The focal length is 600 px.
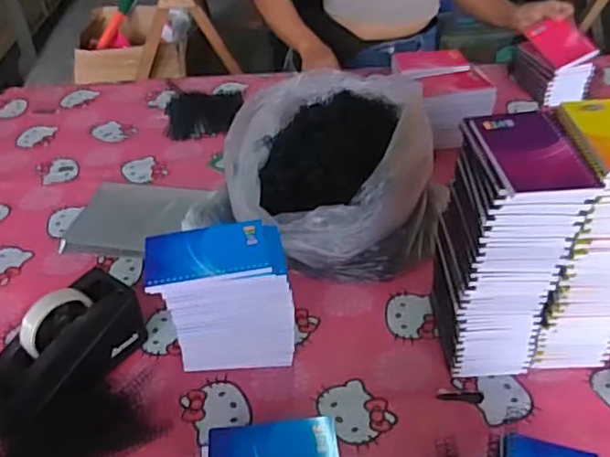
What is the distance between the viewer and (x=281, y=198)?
2.638 ft

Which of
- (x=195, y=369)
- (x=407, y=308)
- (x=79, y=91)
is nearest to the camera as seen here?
(x=195, y=369)

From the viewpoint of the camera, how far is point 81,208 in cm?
101.2

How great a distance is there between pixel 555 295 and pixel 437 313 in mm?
186

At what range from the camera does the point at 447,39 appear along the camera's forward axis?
97.45 inches

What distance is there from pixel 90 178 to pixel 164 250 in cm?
48.6

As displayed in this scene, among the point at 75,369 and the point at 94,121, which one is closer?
the point at 75,369

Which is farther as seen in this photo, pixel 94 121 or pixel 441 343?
pixel 94 121

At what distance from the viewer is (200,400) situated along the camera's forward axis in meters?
0.710

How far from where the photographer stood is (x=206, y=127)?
3.871 feet

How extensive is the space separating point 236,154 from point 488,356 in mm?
462

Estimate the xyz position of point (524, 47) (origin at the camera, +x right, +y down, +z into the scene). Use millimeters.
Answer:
(462, -382, 1271)

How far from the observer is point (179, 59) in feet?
8.434

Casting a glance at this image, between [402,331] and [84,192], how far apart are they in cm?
61.1

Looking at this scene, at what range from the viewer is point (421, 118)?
0.898m

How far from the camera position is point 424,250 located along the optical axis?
34.36 inches

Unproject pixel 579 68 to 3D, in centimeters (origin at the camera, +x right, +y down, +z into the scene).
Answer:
(53.6, -31.4, 118.0)

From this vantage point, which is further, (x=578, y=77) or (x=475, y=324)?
(x=578, y=77)

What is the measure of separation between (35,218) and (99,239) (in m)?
0.140

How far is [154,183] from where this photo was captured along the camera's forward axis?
41.90 inches

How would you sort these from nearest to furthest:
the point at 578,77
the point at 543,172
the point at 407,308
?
the point at 543,172
the point at 407,308
the point at 578,77

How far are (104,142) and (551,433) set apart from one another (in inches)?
36.29

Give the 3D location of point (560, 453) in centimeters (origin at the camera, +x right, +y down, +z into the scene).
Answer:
(23.7, 21.0, 56.1)
